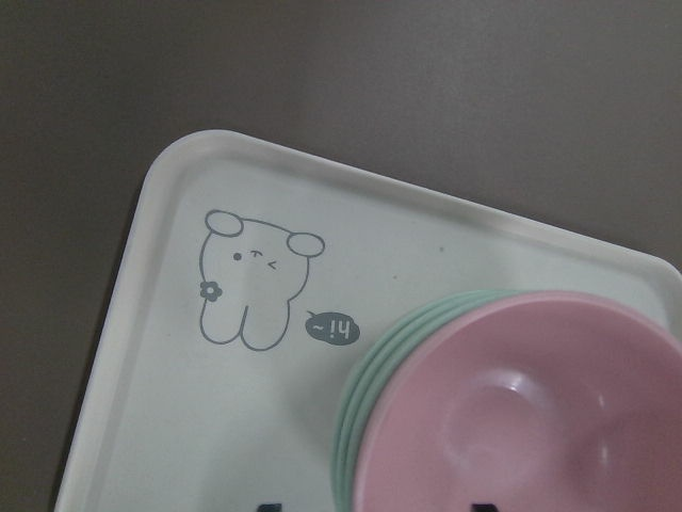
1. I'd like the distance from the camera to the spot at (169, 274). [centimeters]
23.3 centimeters
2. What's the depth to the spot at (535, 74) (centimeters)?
27.9 centimeters
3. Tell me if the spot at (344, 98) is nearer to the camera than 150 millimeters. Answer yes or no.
no
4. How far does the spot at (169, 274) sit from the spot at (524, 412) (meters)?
0.181 meters
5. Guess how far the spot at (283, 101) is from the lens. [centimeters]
24.9 centimeters
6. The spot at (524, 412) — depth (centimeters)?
23.7 centimeters
